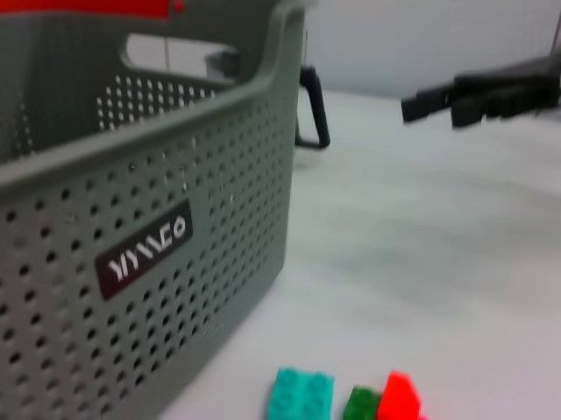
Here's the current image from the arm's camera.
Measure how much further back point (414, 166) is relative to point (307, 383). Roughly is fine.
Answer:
about 314 millimeters
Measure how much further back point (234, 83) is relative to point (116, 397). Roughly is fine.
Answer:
about 162 millimeters
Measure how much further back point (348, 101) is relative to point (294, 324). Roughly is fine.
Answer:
about 508 millimeters
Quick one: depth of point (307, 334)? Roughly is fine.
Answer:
about 338 millimeters
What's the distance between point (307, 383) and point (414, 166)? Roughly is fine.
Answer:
about 373 millimeters
